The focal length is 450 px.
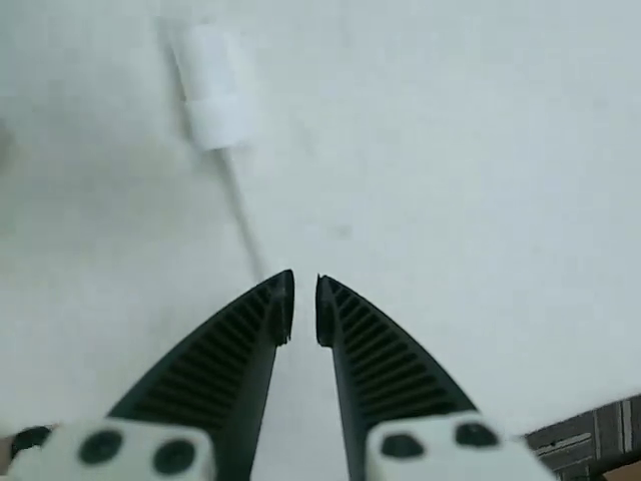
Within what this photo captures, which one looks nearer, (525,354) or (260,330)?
(260,330)

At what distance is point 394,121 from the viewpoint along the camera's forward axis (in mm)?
185

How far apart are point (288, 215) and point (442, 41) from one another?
0.303 ft

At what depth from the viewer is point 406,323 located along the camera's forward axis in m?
0.21

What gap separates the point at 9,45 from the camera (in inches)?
6.53

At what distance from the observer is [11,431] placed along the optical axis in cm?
21.2

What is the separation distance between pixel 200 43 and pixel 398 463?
0.523 feet

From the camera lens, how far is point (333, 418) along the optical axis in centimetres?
22.5

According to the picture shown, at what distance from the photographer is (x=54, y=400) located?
0.685 ft

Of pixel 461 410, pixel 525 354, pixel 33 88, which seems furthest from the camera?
pixel 525 354

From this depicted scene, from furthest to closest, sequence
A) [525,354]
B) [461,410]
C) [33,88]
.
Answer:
1. [525,354]
2. [33,88]
3. [461,410]

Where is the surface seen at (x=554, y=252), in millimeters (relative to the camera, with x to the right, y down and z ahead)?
(104, 5, 210)

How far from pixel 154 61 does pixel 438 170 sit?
0.12 metres

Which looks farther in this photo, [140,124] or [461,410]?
[140,124]

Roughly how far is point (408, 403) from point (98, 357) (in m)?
0.17

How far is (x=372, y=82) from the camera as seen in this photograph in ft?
0.59

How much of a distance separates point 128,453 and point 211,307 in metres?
0.13

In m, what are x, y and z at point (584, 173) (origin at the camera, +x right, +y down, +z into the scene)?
(0.113, -0.030, 0.201)

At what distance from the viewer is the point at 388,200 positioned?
0.636 feet

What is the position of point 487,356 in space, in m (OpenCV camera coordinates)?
(0.077, 0.057, 0.222)

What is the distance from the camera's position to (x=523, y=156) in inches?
7.67

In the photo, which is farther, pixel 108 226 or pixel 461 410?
pixel 108 226
